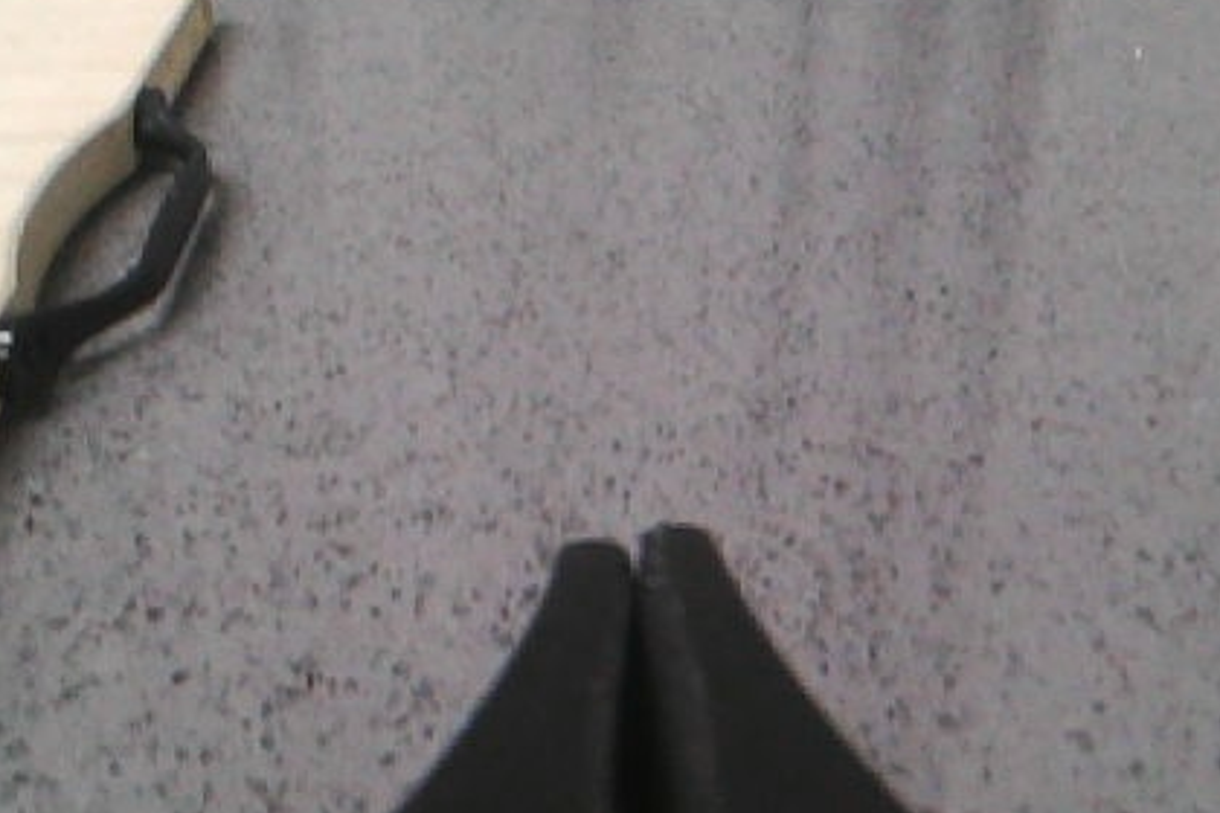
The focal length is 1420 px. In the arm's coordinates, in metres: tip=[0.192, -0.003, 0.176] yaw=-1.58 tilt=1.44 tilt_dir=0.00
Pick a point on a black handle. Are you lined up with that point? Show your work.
Black handle: pixel (30, 346)
Going straight down, the gripper lands: below the picture
Error right in the picture: about -0.109 m
Error up in the picture: about 0.125 m
Picture right, in the arm's axes = (cos(yaw), sin(yaw)) = (cos(-1.58), sin(-1.58)) = (-0.009, -1.000)
Picture up, in the arm's axes = (-sin(yaw), cos(yaw)) = (1.000, -0.009)
Move = error right * picture right + error up * picture up = -0.109 * (-0.009, -1.000) + 0.125 * (1.000, -0.009) = (0.126, 0.108) m
Goal = tip + move = (0.192, -0.003) + (0.126, 0.108) = (0.318, 0.105) m
Length of the move = sqrt(0.126^2 + 0.108^2) = 0.166 m
Lined up (within 0.02 m)? 0.166 >= 0.02, so no
